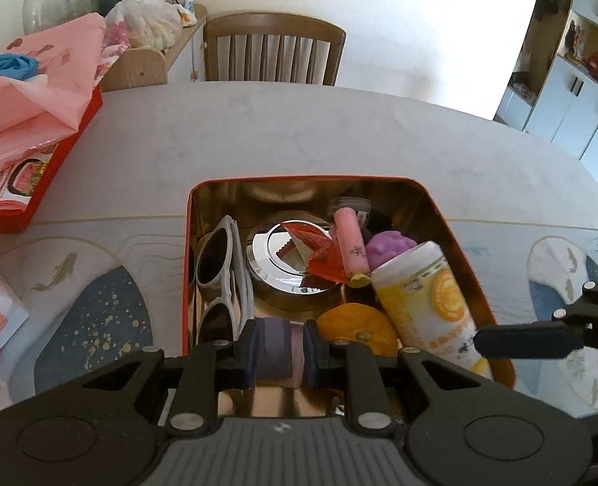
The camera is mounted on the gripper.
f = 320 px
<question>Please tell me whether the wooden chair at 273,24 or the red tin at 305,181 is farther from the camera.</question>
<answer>the wooden chair</answer>
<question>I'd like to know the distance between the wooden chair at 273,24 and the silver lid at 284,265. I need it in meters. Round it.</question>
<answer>0.96 m</answer>
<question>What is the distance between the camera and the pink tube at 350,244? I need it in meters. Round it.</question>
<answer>0.22 m, roughly.</answer>
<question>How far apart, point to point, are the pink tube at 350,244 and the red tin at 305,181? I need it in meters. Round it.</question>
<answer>Around 0.06 m, point to point.</answer>
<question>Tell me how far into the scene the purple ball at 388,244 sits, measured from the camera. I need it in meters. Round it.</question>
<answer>It's 0.21 m away.</answer>
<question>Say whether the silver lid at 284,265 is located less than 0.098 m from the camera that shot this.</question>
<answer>no</answer>
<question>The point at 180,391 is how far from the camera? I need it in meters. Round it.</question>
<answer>It's about 0.07 m away.</answer>
